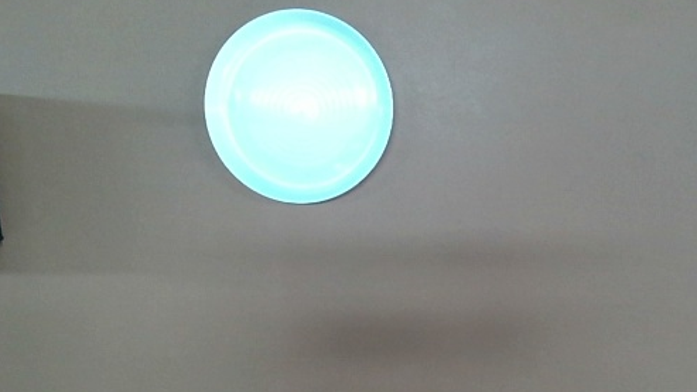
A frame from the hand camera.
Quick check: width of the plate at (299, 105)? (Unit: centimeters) approximately 18.6 centimeters
